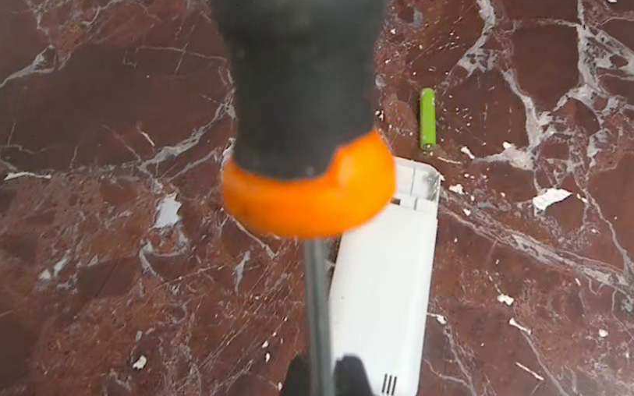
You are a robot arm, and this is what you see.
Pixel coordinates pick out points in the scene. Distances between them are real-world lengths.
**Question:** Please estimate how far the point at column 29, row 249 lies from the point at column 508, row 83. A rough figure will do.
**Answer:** Roughly 33cm in a straight line.

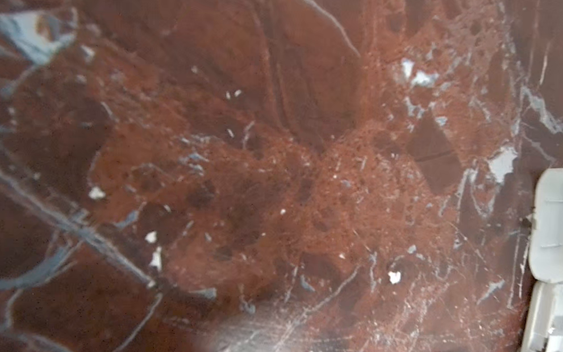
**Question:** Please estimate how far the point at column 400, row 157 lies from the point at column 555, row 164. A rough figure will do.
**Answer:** Roughly 12cm in a straight line.

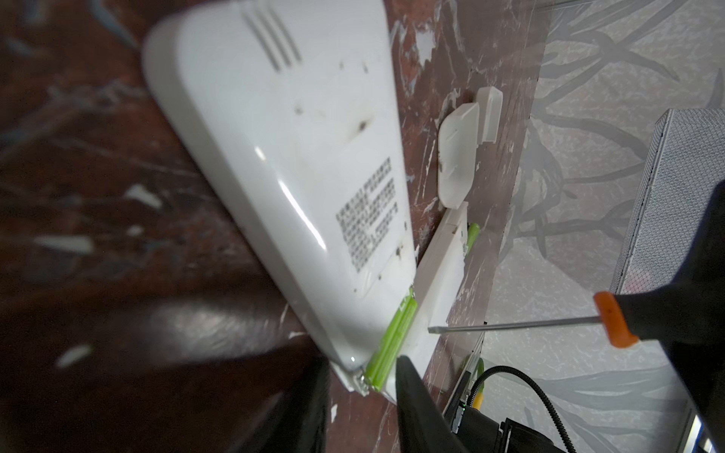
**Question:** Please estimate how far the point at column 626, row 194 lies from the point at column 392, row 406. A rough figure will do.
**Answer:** Roughly 64cm in a straight line.

